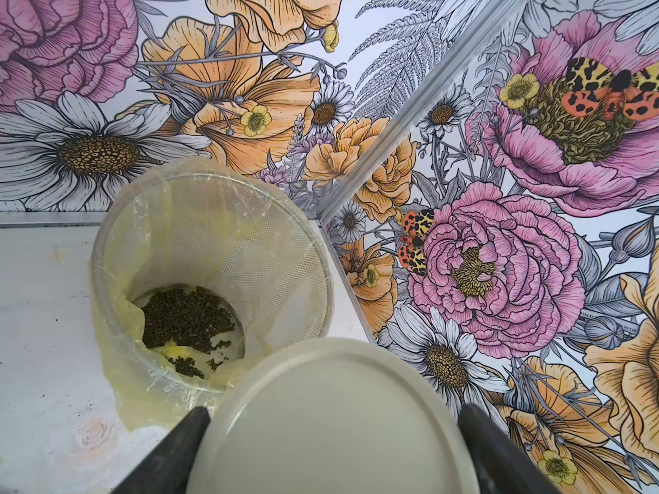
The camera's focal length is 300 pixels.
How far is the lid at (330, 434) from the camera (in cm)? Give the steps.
Actual span ≈ 7.2 cm
Edges: (205, 434), (460, 434)
Apparent span = 460 - 205 = 255 px
Distance from the camera = focal length × actual span / apparent span = 300 × 7.2 / 255 = 8.5 cm
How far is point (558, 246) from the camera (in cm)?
54.6
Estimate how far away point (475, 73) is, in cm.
62.1
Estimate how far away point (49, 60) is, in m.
0.352
